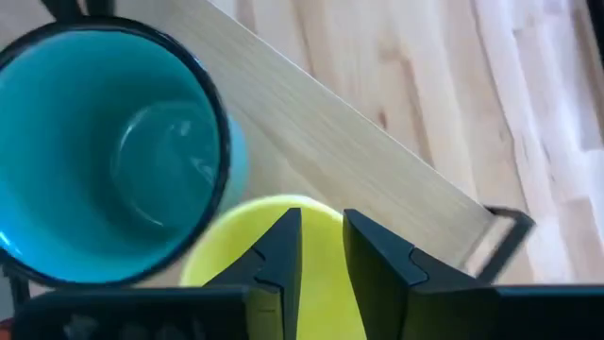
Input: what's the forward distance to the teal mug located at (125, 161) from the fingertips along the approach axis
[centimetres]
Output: About 10cm, forward only.
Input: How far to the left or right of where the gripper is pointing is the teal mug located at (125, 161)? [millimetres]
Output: Around 127mm to the left.
